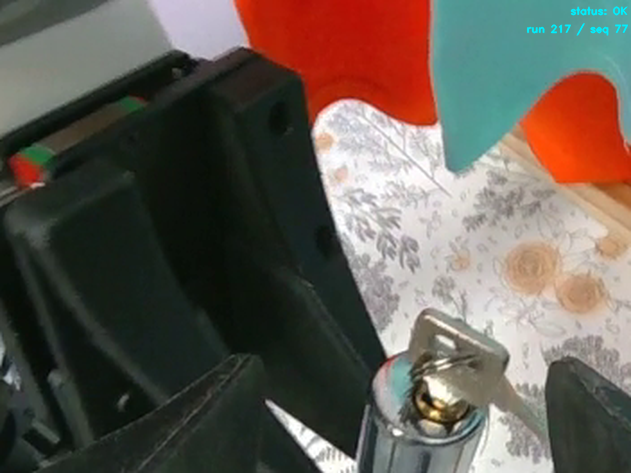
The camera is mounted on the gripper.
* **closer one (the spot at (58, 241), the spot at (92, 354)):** the spot at (58, 241)
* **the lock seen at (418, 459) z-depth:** 0.153 metres
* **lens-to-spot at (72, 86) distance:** 0.165 metres
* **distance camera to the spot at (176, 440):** 0.100 metres
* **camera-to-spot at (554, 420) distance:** 0.136 metres
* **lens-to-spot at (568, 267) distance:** 0.499 metres
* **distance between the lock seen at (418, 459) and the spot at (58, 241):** 0.080 metres
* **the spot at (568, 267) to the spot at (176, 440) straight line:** 0.439 metres
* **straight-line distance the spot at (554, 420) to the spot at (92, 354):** 0.096 metres
